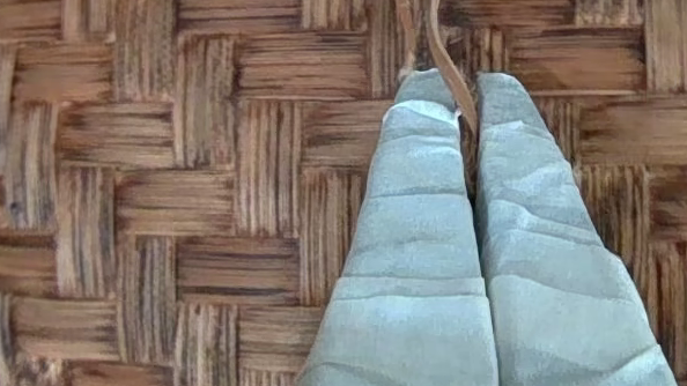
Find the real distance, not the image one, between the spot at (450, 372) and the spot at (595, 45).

About 3.5 in, straight-line.

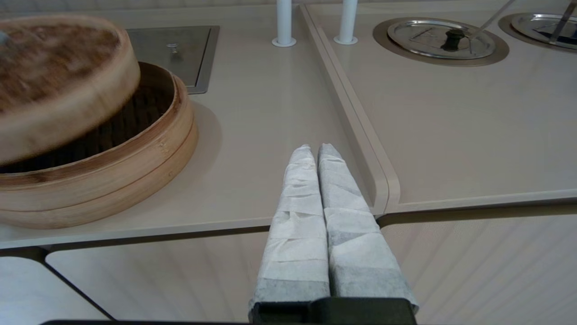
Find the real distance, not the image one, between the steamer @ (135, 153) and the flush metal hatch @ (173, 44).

About 16.1 in, straight-line.

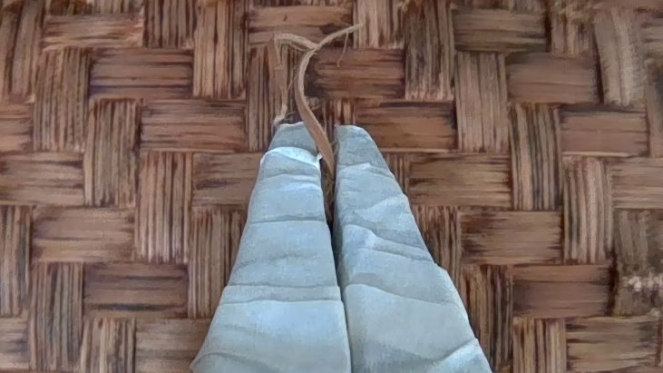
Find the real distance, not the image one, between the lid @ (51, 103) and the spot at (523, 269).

About 5.6 in, straight-line.

